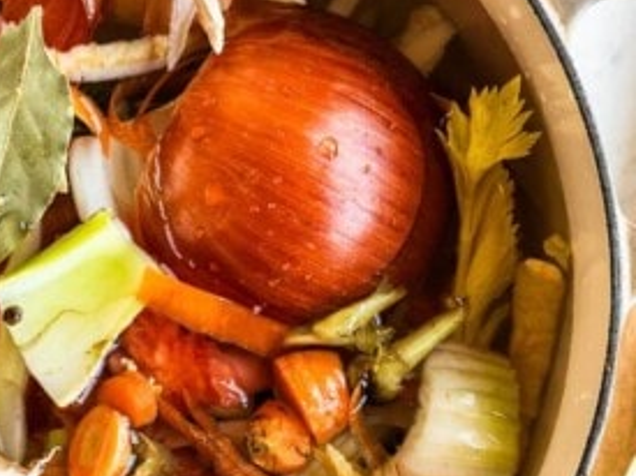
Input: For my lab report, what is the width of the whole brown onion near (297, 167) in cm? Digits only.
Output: 7.5
